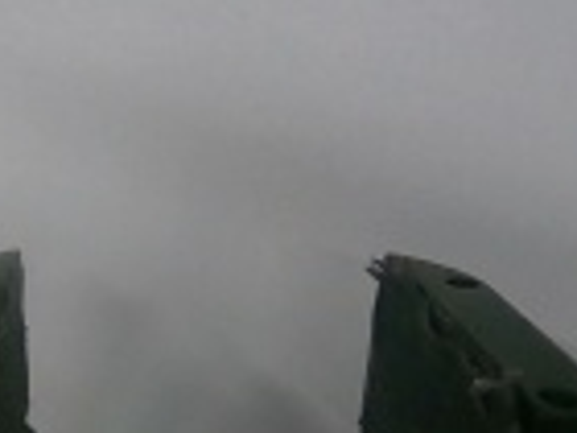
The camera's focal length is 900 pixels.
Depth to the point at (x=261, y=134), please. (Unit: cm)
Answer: about 15.0 cm
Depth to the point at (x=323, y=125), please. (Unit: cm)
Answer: about 15.1 cm
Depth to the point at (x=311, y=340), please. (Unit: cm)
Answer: about 13.4 cm
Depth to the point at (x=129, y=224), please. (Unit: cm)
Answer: about 14.3 cm
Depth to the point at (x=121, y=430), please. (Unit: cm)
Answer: about 12.7 cm
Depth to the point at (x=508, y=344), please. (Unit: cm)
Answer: about 8.4 cm
